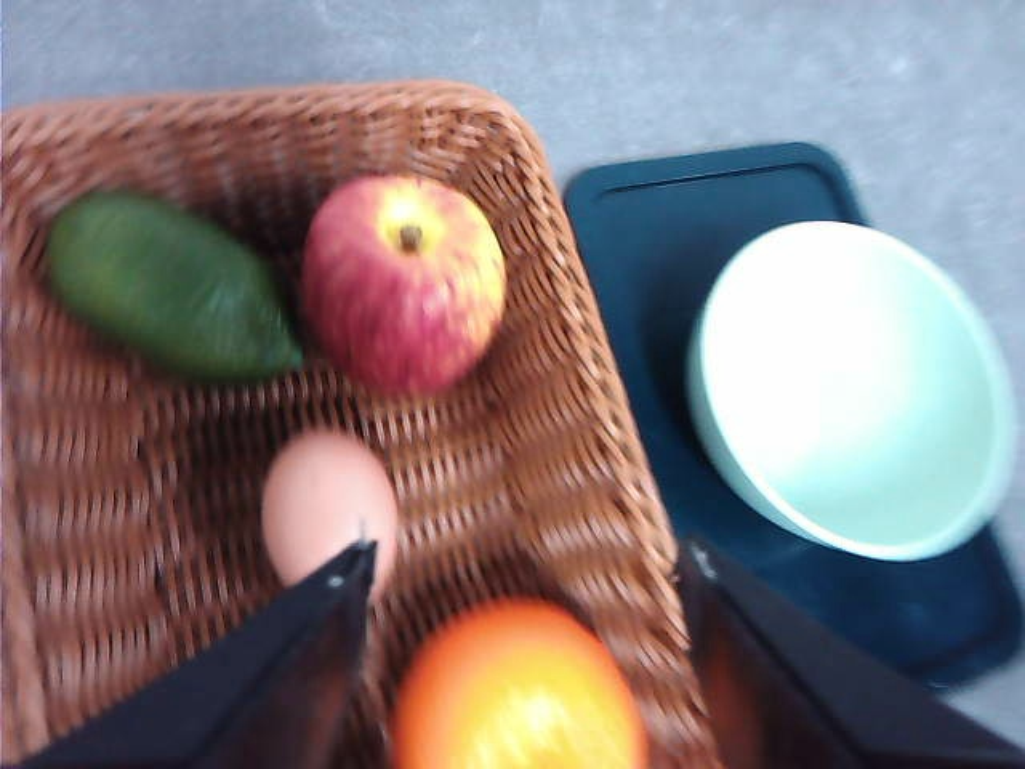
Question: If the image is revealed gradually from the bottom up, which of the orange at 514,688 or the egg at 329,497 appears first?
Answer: The orange.

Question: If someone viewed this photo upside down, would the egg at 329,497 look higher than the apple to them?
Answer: Yes.

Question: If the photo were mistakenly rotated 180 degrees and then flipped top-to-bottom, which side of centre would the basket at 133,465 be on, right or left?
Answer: Right.

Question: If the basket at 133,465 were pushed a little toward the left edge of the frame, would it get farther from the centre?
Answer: Yes.

